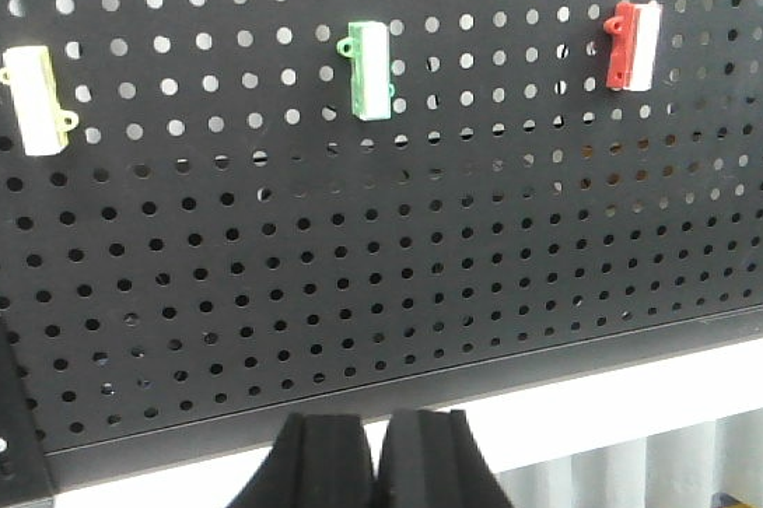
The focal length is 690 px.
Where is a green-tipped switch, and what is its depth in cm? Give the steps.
Pixel: (370, 69)
Opposite edges: (361, 21), (369, 120)
Apparent size = √((369 − 361)² + (120 − 21)²) = 99 px
Physical size ≈ 3.8 cm
Depth = focal length × physical size ÷ apparent size = 690 × 3.8 ÷ 99 = 26.5 cm
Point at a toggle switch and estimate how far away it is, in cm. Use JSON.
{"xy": [636, 44], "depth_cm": 31.0}
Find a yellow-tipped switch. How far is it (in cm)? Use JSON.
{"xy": [39, 100], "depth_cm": 25.4}
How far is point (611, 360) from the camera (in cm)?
38.6
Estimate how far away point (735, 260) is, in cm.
38.7
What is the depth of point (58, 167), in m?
0.275
